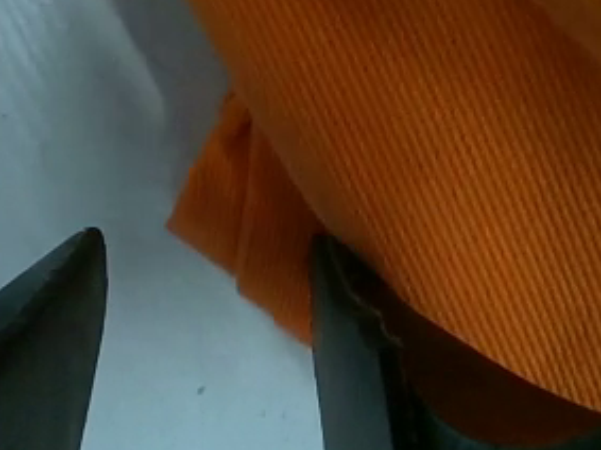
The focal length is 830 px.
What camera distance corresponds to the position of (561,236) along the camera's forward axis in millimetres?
130

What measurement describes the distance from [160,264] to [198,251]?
1.2 centimetres

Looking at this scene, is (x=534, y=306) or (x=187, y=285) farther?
(x=187, y=285)

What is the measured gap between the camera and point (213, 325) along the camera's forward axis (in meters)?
0.185

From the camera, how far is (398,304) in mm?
112

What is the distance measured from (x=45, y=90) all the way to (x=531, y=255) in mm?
91

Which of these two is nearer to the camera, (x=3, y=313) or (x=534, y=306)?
(x=3, y=313)

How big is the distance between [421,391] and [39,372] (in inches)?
1.89

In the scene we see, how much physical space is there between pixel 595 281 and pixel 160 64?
83 millimetres

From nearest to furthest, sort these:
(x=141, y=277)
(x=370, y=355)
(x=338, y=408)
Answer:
1. (x=370, y=355)
2. (x=338, y=408)
3. (x=141, y=277)

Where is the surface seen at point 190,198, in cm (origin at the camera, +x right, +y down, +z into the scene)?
(-2.1, -0.5, 15.8)

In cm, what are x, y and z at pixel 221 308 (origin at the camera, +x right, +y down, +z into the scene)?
(-1.7, 1.8, 18.3)

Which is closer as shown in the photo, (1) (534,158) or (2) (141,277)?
(1) (534,158)

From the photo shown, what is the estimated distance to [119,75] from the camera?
153mm

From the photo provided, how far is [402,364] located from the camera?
91 mm

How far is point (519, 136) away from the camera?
0.125 metres

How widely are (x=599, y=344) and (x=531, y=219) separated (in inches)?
0.94

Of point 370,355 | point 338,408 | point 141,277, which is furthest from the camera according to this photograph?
point 141,277

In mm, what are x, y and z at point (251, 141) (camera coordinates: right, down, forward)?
(-9, -15, 147)

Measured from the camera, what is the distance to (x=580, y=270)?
0.431 feet

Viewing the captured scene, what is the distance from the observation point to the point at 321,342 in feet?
0.458

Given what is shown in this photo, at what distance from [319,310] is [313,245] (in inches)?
0.61

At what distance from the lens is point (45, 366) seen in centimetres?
10.6
